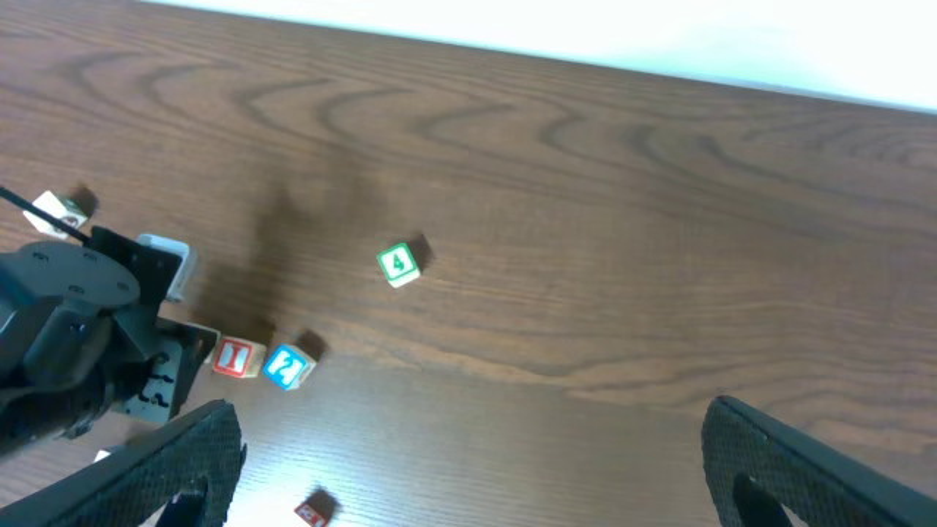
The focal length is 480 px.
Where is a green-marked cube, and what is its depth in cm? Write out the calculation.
Position in the image: (398, 262)
Edges: (390, 247), (407, 282)
Size in pixels = √((407 − 390)² + (282 − 247)²) = 39 px
Physical size ≈ 3.5 cm
Depth = focal length × physical size / size in pixels = 480 × 3.5 / 39 = 43.1 cm
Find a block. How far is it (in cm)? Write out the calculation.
Position in the image: (239, 353)
Edges: (216, 352), (263, 364)
Size in pixels = √((263 − 216)² + (364 − 352)²) = 49 px
Physical size ≈ 4.2 cm
Depth = focal length × physical size / size in pixels = 480 × 4.2 / 49 = 41.1 cm
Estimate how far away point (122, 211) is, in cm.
48.7
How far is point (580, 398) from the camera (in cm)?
44.3
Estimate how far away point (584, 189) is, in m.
0.488
